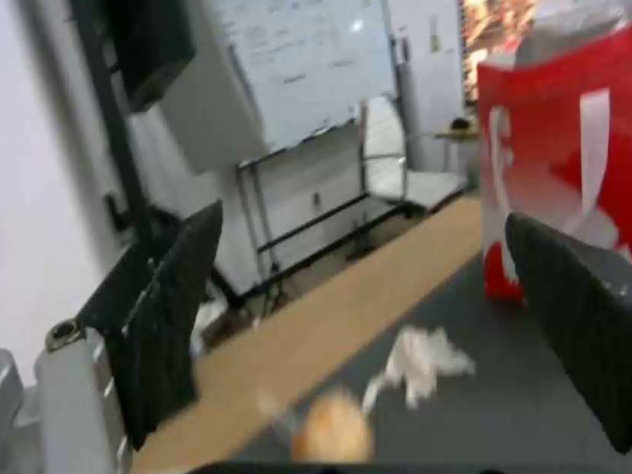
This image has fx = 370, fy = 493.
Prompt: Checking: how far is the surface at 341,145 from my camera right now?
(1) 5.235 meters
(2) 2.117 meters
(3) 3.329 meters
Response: 3

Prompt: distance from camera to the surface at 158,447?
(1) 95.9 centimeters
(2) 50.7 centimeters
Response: 2

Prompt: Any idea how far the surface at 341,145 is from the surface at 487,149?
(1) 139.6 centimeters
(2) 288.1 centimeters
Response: 2

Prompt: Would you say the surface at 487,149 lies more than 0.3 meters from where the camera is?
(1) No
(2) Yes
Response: 2

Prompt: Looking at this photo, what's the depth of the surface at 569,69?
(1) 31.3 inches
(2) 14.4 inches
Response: 2

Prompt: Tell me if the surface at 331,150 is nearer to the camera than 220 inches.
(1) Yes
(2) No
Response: 1

